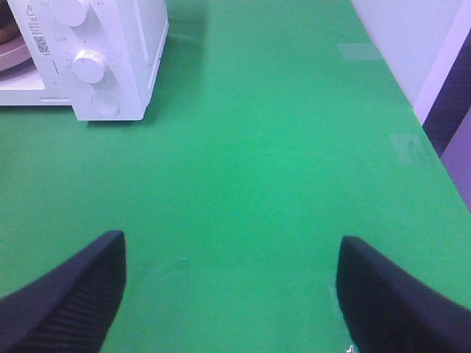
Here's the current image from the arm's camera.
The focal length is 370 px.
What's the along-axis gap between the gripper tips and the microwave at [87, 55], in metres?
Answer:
0.345 m
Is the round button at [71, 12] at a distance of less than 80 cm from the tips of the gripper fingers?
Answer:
Yes
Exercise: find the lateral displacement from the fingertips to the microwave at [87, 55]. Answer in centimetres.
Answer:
Left 16.4 cm
